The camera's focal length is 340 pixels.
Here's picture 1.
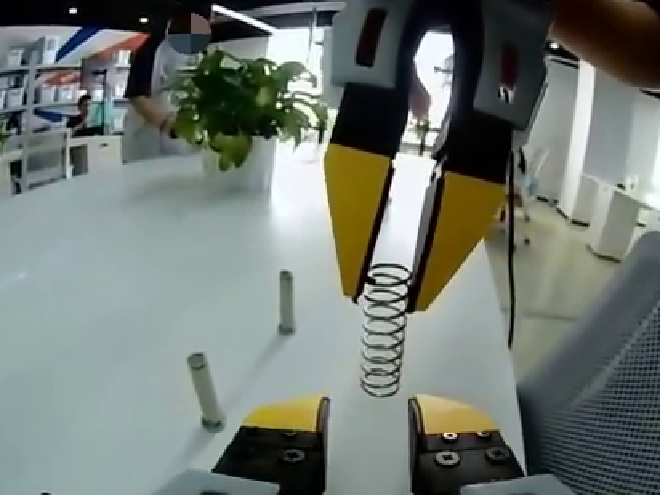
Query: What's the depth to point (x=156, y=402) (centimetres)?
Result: ~19.9 cm.
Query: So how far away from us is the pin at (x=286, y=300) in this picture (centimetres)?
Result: ~28.3 cm.
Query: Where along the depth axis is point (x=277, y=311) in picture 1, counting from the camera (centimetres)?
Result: ~32.2 cm.
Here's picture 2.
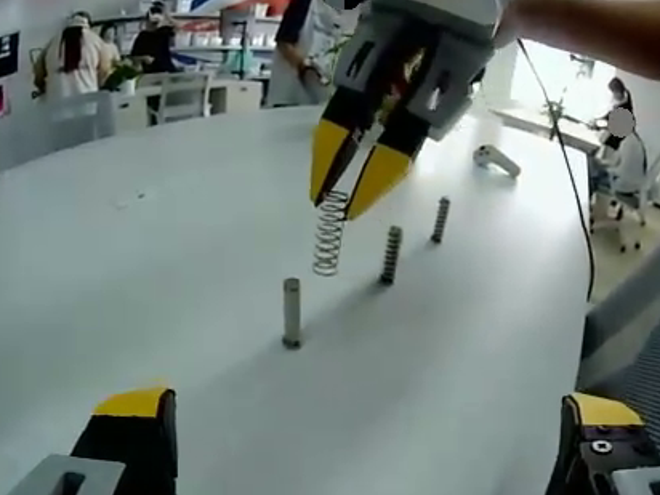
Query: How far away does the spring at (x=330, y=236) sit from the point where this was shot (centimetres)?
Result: ~19.9 cm.
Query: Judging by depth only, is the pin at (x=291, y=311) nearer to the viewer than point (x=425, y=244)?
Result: Yes.
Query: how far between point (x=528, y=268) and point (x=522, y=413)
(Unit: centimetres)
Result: ~21.9 cm.
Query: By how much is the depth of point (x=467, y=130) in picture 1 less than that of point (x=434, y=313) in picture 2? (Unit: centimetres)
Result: 19.0 cm.
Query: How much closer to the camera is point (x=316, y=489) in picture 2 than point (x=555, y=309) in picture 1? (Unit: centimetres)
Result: 172.8 cm.
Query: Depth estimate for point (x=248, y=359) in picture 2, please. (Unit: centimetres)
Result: ~23.2 cm.
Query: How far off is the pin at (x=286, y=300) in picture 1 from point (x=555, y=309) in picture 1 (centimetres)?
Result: ~224.1 cm.
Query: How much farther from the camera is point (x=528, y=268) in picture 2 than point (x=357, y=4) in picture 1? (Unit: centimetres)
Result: 25.9 cm.
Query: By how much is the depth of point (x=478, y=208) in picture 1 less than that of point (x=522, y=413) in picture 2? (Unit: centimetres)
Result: 9.3 cm.
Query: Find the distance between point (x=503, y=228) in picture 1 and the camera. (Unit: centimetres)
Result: ~341.1 cm.
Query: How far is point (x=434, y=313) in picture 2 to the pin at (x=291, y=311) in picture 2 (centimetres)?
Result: ~13.3 cm.
